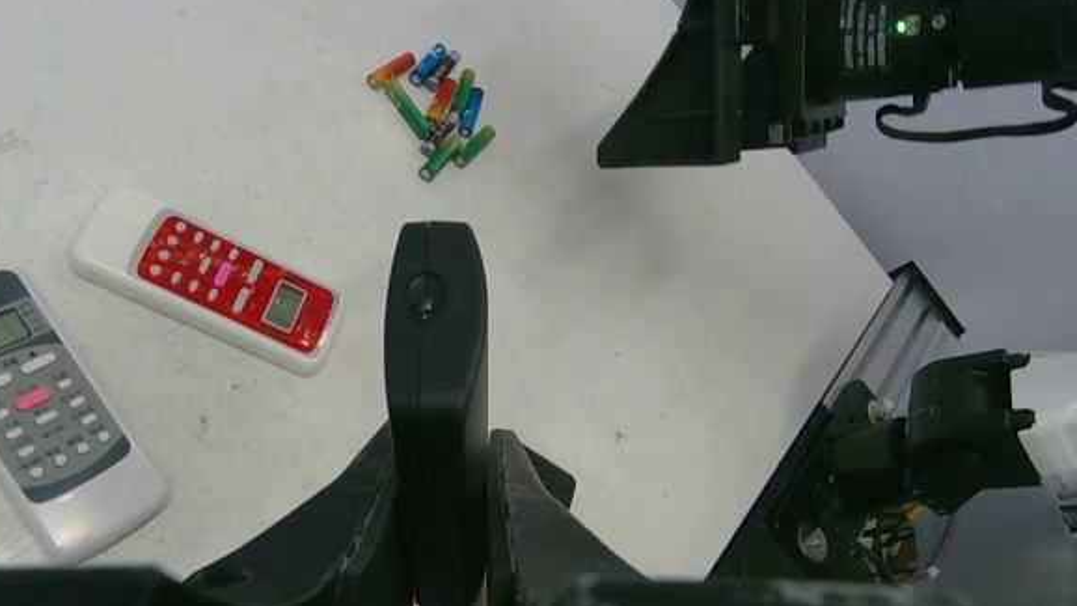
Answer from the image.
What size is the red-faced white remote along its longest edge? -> Around 0.130 metres long.
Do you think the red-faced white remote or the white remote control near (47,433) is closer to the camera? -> I'd say the white remote control.
